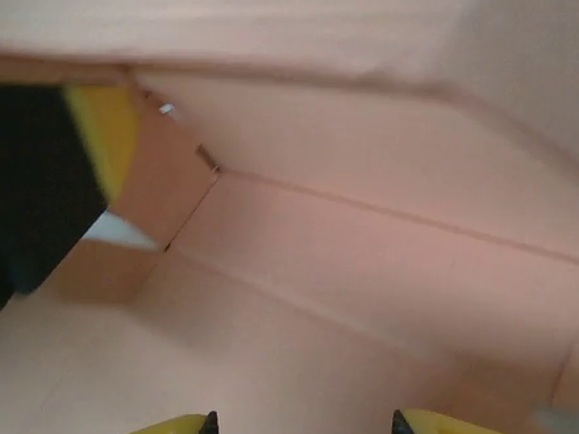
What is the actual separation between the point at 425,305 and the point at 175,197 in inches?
4.23

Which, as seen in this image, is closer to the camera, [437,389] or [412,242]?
[437,389]

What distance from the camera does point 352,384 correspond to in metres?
0.14

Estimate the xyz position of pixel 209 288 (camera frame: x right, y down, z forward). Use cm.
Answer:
(-2.8, 2.6, 18.4)

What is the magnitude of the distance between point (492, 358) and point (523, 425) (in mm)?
18

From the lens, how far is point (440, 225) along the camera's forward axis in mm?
158

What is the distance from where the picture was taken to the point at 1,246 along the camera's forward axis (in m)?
0.13

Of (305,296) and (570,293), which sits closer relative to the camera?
(570,293)

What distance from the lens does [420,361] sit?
137 mm

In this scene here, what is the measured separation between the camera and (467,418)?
123 millimetres

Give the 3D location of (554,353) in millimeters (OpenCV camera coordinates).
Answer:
(64, 33, 123)

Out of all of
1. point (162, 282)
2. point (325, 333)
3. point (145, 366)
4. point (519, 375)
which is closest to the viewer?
point (519, 375)

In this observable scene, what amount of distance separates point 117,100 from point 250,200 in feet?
0.20

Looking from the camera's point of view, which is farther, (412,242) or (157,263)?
(157,263)

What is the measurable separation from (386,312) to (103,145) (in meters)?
0.10

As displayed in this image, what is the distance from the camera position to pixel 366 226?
170mm

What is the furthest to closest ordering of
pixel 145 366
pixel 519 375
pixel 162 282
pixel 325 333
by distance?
pixel 162 282
pixel 145 366
pixel 325 333
pixel 519 375

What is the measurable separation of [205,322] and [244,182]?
0.06 metres

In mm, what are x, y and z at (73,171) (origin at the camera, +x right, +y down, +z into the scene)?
(-60, -12, 144)

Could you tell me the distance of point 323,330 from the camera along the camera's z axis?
155 millimetres

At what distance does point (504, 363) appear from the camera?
12.7cm

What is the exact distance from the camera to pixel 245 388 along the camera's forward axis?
0.507 ft
